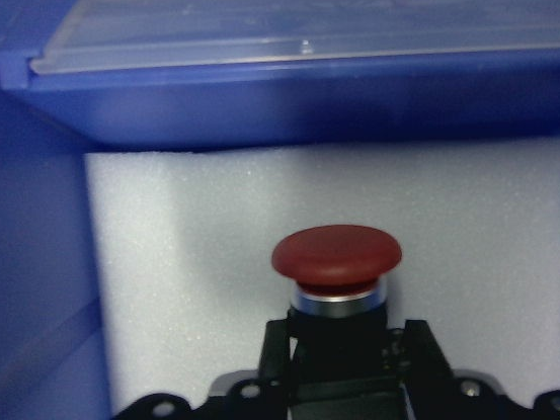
(1) Please estimate the real-world length of the red button, taking its longest visible dimension. [inches] Return JSON.
Solution: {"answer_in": 1.5}
